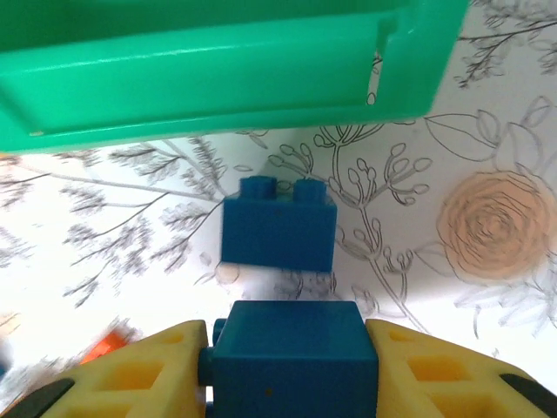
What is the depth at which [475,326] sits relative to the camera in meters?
0.123

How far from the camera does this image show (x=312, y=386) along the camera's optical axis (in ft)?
0.242

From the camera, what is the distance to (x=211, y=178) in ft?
0.407

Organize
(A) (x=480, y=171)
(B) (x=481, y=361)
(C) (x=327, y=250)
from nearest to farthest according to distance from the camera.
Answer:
1. (B) (x=481, y=361)
2. (C) (x=327, y=250)
3. (A) (x=480, y=171)

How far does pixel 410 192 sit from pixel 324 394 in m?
0.073

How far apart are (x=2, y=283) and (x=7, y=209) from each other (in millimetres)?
31

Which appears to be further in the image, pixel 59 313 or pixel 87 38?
pixel 59 313

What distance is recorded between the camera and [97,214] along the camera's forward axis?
0.130 m

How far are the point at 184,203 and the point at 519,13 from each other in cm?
12.9

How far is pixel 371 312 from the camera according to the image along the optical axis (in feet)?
0.411

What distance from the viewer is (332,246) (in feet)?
0.301

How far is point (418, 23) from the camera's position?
0.217ft

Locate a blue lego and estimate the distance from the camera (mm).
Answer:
(291,361), 74 mm

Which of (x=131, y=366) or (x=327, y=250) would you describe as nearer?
(x=131, y=366)

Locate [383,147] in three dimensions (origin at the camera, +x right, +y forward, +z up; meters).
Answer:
(0.035, 0.117, 0.021)

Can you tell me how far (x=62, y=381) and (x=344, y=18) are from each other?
0.296 feet

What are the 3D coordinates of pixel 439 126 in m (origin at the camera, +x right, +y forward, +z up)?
(0.054, 0.115, 0.028)

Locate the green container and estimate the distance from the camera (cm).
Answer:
(218,78), 7.9 cm

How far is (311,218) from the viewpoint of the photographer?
9.1 cm
